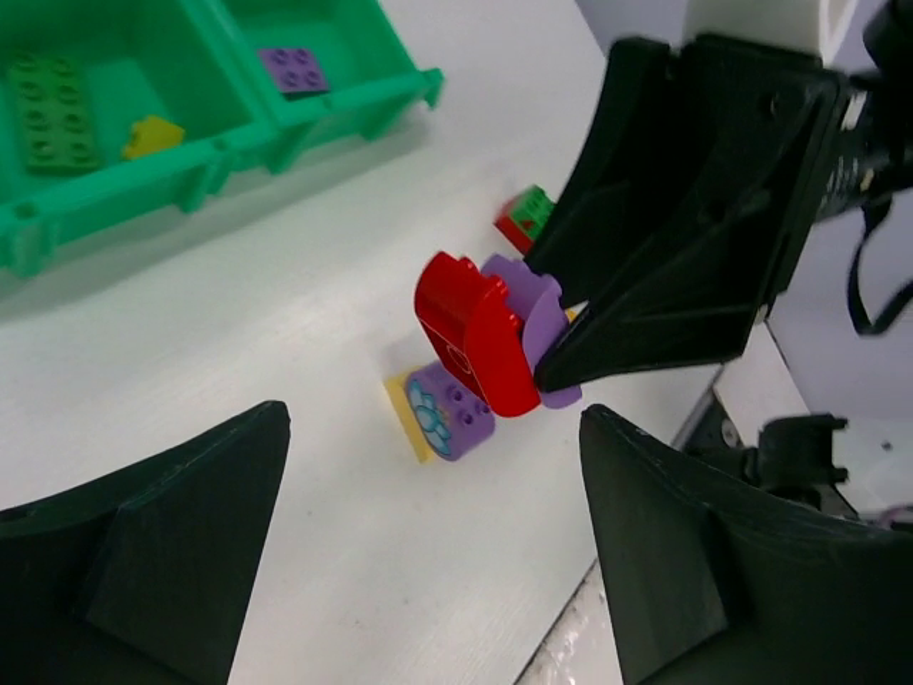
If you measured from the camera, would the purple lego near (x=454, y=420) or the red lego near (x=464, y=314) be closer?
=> the red lego
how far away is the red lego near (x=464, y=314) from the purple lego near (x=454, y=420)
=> ~177 millimetres
